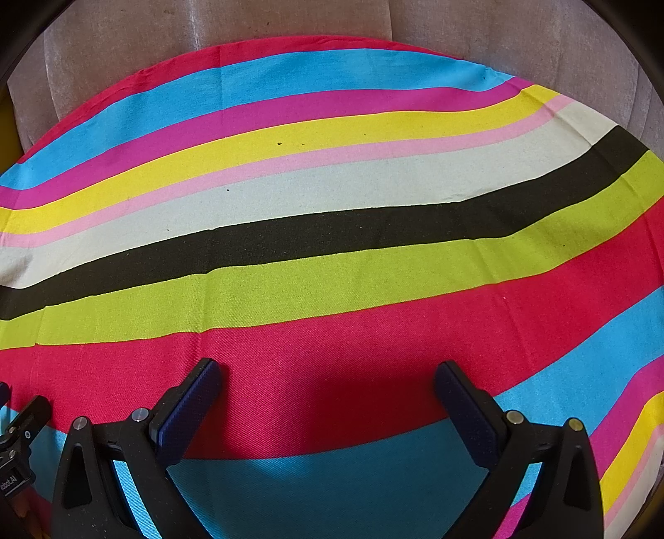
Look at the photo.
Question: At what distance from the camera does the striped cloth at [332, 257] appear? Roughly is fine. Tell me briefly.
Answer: Depth: 150 mm.

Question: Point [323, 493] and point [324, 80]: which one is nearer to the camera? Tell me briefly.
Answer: The closer one is point [323, 493].

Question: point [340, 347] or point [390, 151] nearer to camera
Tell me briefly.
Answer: That would be point [340, 347].

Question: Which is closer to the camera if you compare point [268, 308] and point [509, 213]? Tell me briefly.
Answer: Point [268, 308], it seems.

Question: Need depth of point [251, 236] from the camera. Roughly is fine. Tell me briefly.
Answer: Its depth is about 162 mm.

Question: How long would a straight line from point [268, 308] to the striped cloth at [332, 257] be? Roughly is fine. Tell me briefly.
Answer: It's about 48 mm.

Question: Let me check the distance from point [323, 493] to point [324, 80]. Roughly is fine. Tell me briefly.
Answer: It's about 327 mm.

